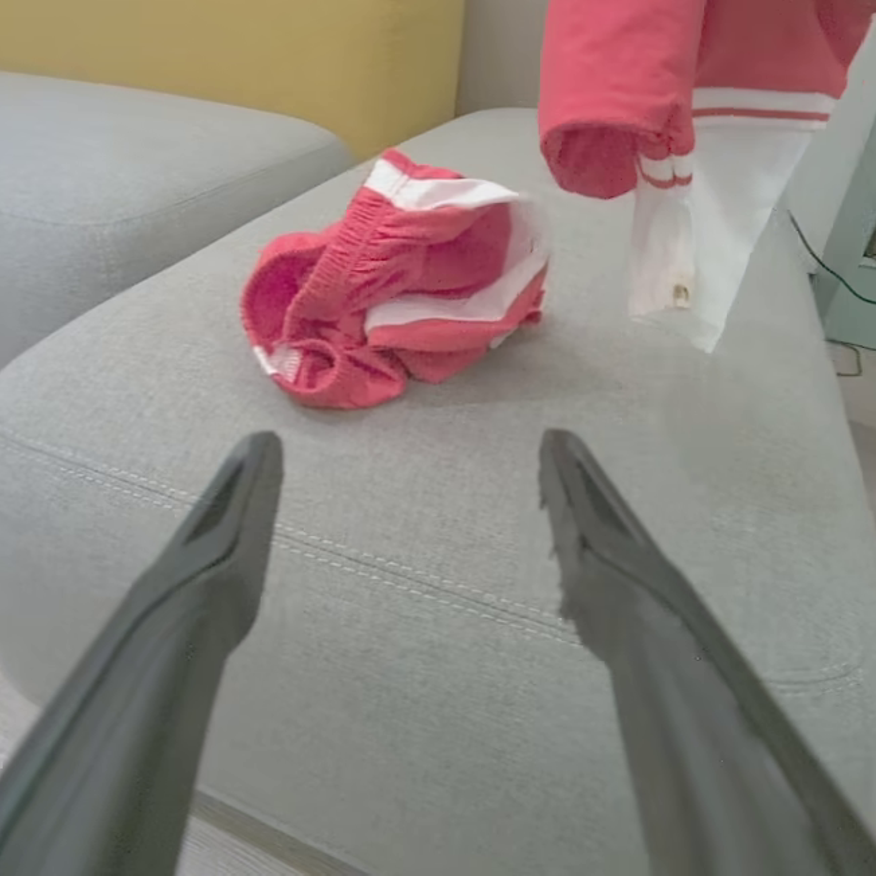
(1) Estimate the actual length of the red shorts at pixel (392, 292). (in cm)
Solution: 16.2 centimeters
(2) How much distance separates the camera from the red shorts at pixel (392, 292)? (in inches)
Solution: 13.8 inches
